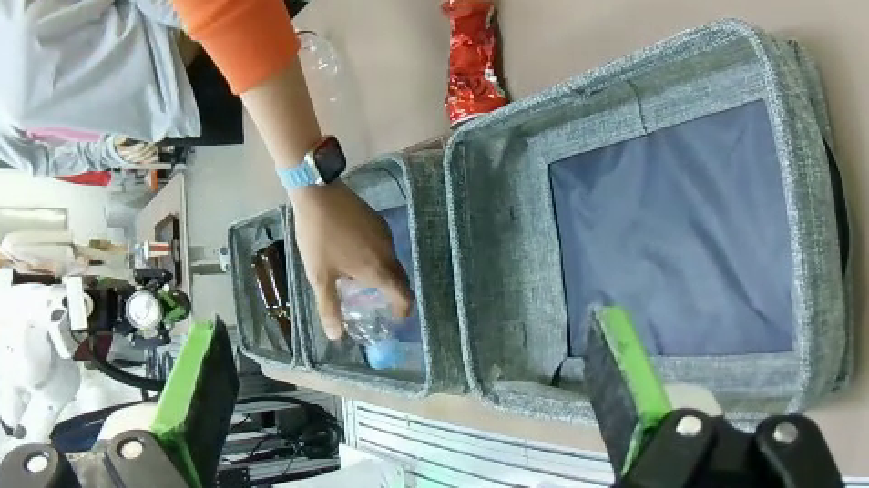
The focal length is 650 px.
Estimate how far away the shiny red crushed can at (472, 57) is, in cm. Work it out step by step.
Real span: about 4.6 cm
Edge pixels: (450, 61), (499, 54)
Span in the image = sqrt((499 - 450)^2 + (61 - 54)^2) = 49 px
Depth = focal length * real span / span in the image = 650 * 4.6 / 49 = 61.0 cm
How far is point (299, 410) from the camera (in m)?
2.41
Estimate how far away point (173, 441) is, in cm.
10.2
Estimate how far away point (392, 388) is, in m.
0.58
